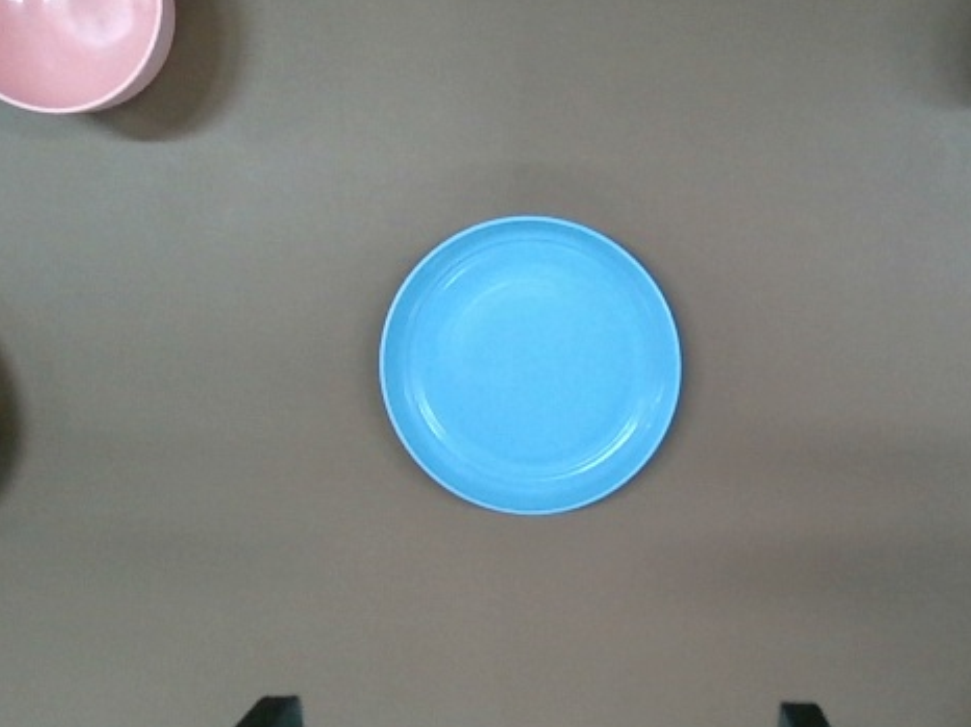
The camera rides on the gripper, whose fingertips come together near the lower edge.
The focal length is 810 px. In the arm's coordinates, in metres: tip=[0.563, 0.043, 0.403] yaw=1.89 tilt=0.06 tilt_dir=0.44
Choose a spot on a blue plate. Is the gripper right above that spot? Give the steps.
Blue plate: pixel (528, 361)
Spot straight below the gripper: (575, 414)
Error right in the picture ≈ -0.031 m
Error up in the picture ≈ 0.037 m
Picture right, in the arm's axes = (cos(yaw), sin(yaw)) = (cos(1.89), sin(1.89)) = (-0.314, 0.949)
Picture up, in the arm's axes = (-sin(yaw), cos(yaw)) = (-0.949, -0.314)
Move = error right × picture right + error up × picture up = -0.031 × (-0.314, 0.949) + 0.037 × (-0.949, -0.314) = (-0.025, -0.041) m
Target = tip + move = (0.563, 0.043) + (-0.025, -0.041) = (0.538, 0.002) m
Length of the move = √((-0.025)² + (-0.041)²) = 0.048 m
Lined up (within 0.02 m)? 0.048 ≥ 0.02, so no
